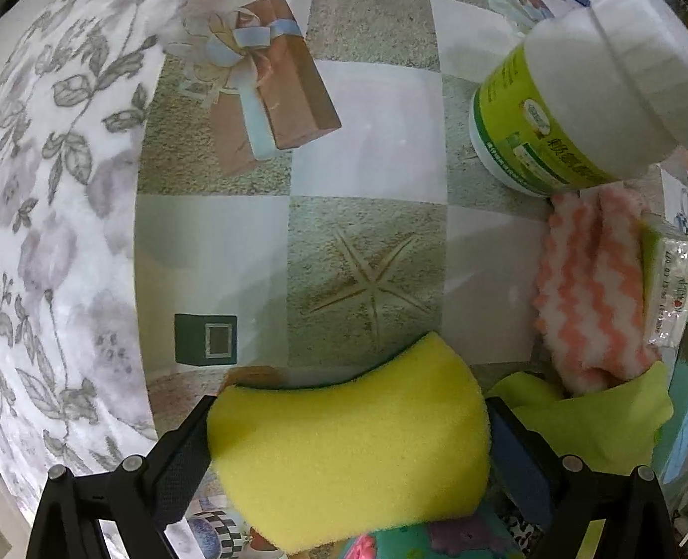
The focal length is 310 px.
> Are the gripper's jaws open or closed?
Open, around an object
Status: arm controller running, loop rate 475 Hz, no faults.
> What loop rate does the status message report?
The reported loop rate is 475 Hz.
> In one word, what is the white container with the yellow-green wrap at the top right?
Bottle
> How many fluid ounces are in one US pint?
16 fluid ounces
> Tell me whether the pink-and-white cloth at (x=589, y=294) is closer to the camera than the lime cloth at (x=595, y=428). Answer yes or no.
no
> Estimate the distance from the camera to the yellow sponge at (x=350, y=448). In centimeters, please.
about 8.7 cm
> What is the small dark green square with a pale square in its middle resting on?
It is on the checkered surface with the starfish picture.
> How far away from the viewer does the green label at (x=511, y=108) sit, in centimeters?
about 7.7 cm
